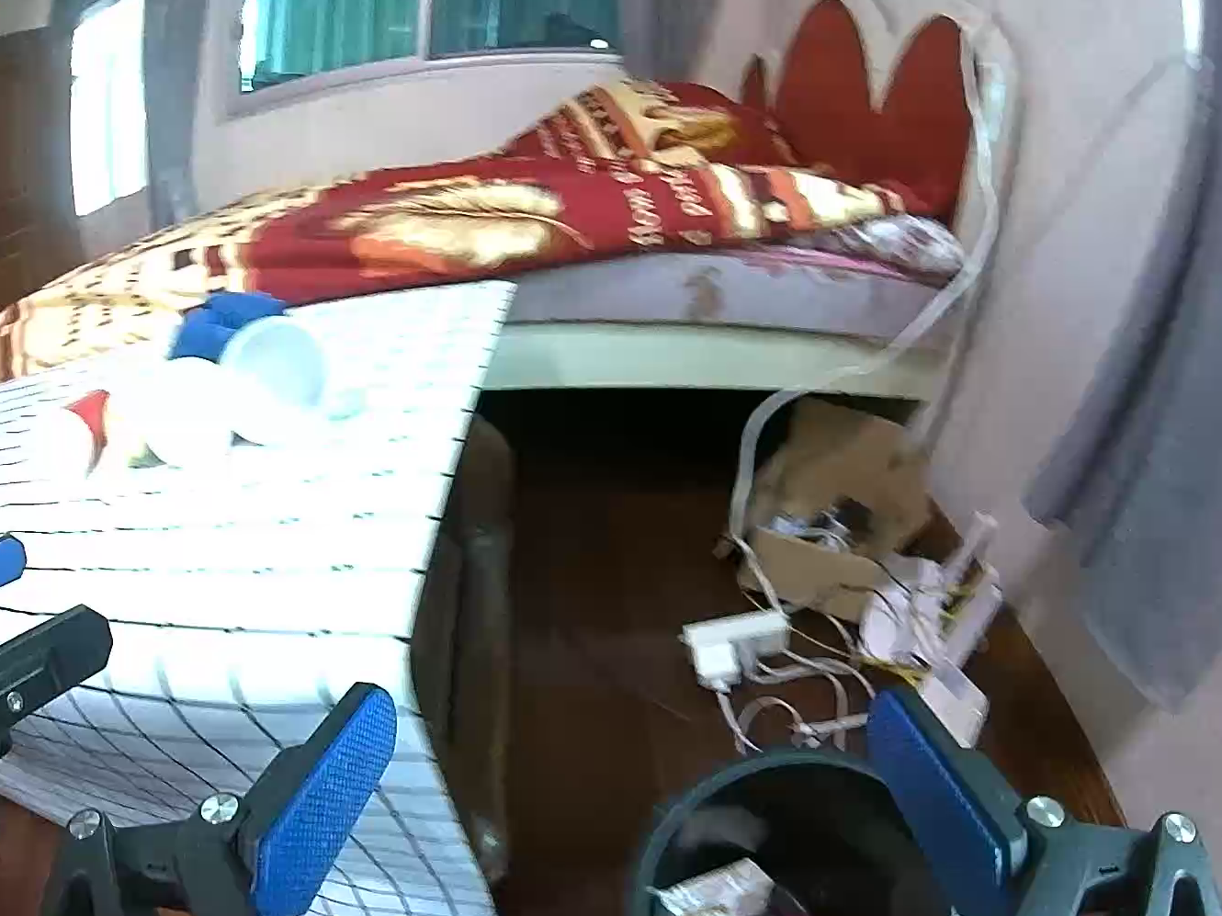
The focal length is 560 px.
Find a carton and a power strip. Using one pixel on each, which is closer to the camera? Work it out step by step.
Carton: at (716, 887), depth: about 45.7 cm
Power strip: at (735, 634), depth: about 71.4 cm
Comparison: 45.7 < 71.4
Answer: carton
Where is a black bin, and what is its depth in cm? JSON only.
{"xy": [827, 819], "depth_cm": 41.6}
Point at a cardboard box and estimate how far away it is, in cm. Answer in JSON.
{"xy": [834, 488], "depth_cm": 96.4}
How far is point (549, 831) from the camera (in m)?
0.55
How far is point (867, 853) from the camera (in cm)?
39.4
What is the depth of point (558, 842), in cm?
54.1
